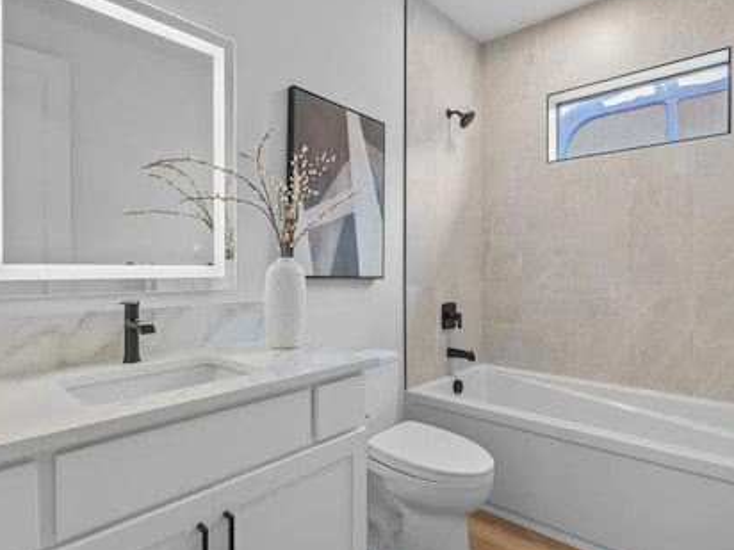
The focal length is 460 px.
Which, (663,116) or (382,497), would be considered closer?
(382,497)

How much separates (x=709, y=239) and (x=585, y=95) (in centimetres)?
107

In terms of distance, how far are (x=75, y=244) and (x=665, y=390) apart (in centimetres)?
273

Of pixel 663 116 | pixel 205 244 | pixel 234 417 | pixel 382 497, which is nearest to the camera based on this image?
pixel 234 417

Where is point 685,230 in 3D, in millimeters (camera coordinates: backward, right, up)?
(-2393, 1608, 228)

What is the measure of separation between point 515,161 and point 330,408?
7.50ft

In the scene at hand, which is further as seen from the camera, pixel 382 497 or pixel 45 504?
pixel 382 497

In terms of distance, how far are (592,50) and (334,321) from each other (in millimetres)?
2172

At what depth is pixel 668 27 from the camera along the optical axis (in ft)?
8.01

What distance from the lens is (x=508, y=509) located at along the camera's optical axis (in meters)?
2.21

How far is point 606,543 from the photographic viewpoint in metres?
1.94

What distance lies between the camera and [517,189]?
9.76 feet

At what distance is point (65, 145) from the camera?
1263 mm

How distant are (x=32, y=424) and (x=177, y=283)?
0.76m

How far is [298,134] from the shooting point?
1.85 meters

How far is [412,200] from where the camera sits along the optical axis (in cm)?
257

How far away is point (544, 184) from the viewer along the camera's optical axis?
2.87 metres

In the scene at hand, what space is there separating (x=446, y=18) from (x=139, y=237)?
7.65ft

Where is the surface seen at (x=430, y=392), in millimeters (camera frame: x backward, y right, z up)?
(-2494, 335, -630)

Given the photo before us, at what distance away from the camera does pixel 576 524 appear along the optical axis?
2012mm

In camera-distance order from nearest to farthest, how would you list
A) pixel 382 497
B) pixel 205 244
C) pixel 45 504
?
pixel 45 504 → pixel 205 244 → pixel 382 497

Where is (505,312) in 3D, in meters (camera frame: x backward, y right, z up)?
(-3.02, 0.89, -0.24)

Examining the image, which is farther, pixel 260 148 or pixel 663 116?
pixel 663 116
